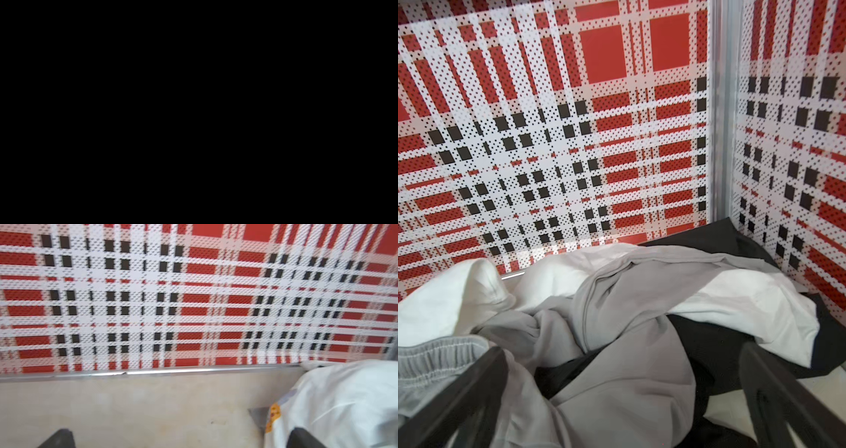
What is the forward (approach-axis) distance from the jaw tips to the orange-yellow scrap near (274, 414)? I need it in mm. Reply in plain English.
The orange-yellow scrap near (274, 414): 215 millimetres.
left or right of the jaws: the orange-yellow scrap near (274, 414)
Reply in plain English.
From what I can see, right.
